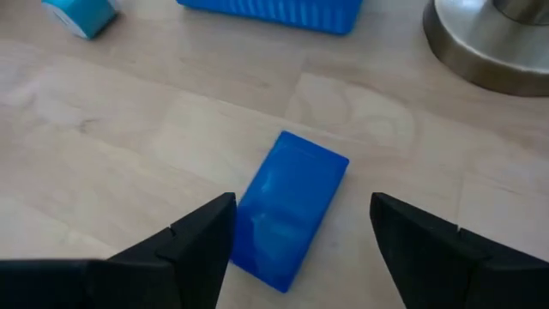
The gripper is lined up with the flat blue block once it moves 0.2 inches to the left and 0.2 inches down.
